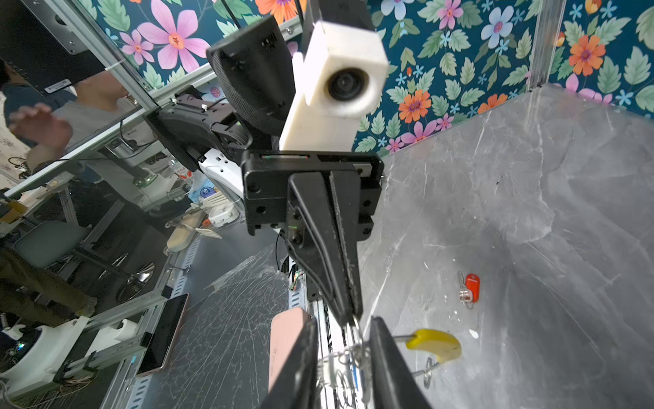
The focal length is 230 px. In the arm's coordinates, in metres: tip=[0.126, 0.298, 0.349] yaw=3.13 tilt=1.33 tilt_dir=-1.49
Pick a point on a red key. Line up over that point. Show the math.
Red key: at (471, 285)
Where the gripper would land: below the picture
Gap right in the picture ≈ 0.118 m
Gap up in the picture ≈ 0.161 m
Picture right, in the arm's axes = (cos(yaw), sin(yaw)) = (cos(3.13), sin(3.13)) = (-1.000, 0.012)
Picture up, in the arm's axes = (-sin(yaw), cos(yaw)) = (-0.012, -1.000)
Move = gap right × picture right + gap up × picture up = 0.118 × (-1.000, 0.012) + 0.161 × (-0.012, -1.000) = (-0.120, -0.160) m
Target = tip + move = (0.126, 0.298) + (-0.120, -0.160) = (0.006, 0.138) m
Distance to move = √((-0.120)² + (-0.160)²) = 0.200 m
Already lined up (within 0.02 m)? 0.200 ≥ 0.02, so no
